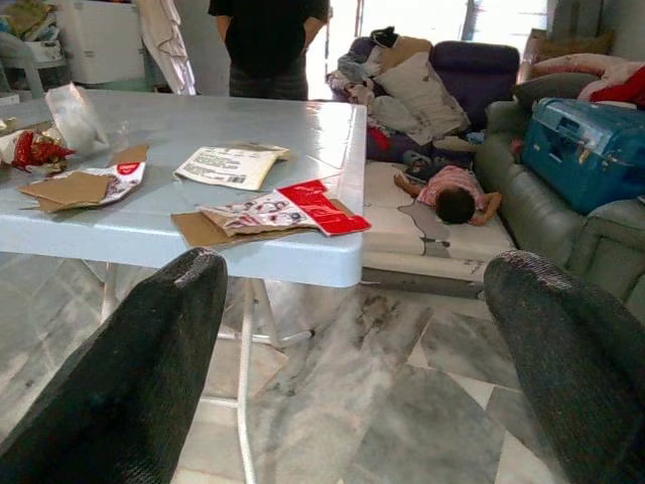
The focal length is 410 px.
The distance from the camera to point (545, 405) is 7.8 centimetres.
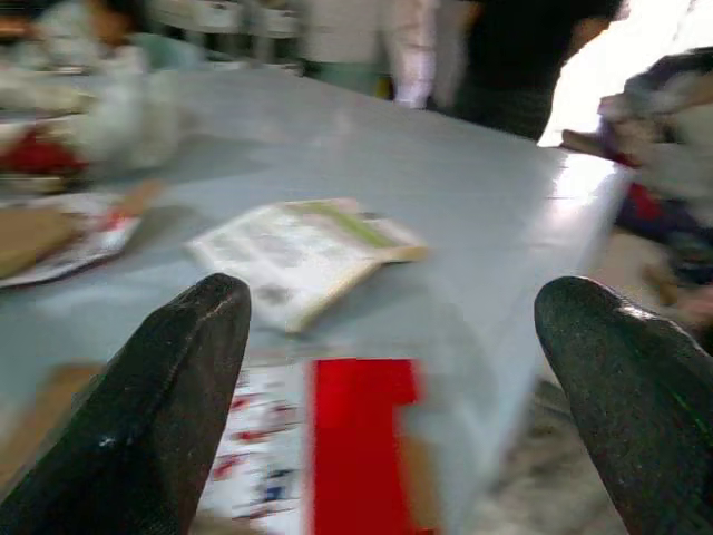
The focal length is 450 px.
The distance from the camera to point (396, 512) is 18.0 centimetres.
